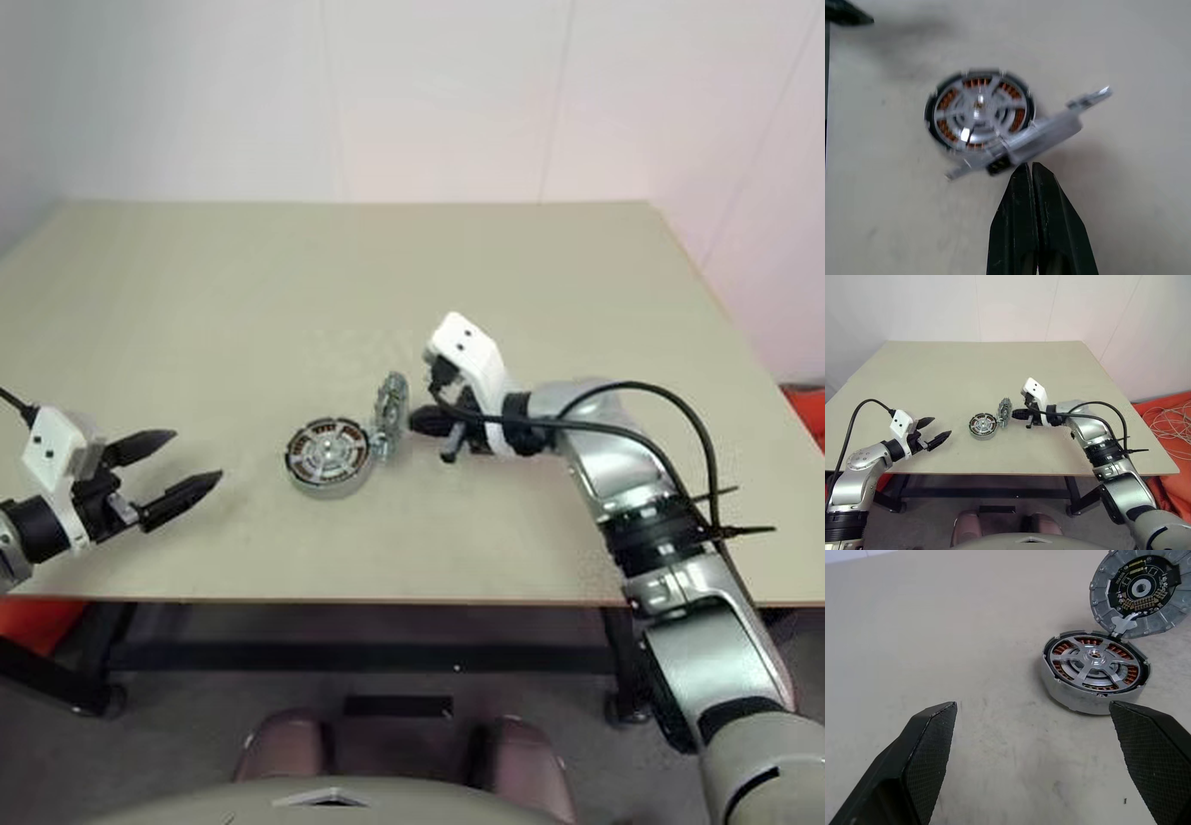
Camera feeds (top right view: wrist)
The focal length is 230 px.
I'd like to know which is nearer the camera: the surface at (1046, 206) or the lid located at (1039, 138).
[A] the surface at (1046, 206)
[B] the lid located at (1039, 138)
[A]
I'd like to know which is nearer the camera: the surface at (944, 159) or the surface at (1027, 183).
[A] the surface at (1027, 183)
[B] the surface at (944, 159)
[A]
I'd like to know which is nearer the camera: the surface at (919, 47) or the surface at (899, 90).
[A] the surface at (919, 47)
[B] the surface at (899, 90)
[B]
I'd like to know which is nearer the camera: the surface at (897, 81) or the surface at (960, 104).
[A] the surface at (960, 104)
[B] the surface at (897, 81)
[A]
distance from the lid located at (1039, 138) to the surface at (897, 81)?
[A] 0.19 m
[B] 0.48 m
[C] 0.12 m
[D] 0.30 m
[A]
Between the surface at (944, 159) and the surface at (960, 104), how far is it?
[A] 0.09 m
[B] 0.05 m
[B]
